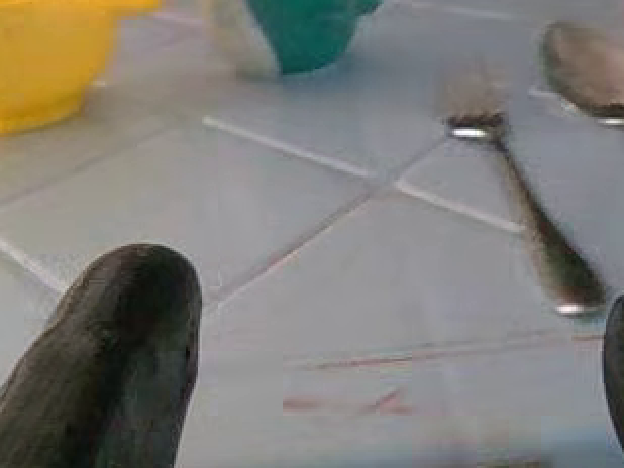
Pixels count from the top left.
(1) Which of the point at (x=184, y=214) or the point at (x=182, y=299) is the shorter distance from the camera?
Solution: Going with the point at (x=182, y=299).
(2) Taking depth into account, what's the distance between the point at (x=382, y=218) and the point at (x=449, y=182)?
Solution: That's roughly 0.033 m.
(3) Camera distance of the point at (x=338, y=13)?
Solution: Somewhere near 0.374 m.
(4) Please tell me the depth of the point at (x=382, y=218) as seen from the camera.
Solution: The point at (x=382, y=218) sits about 0.257 m away.
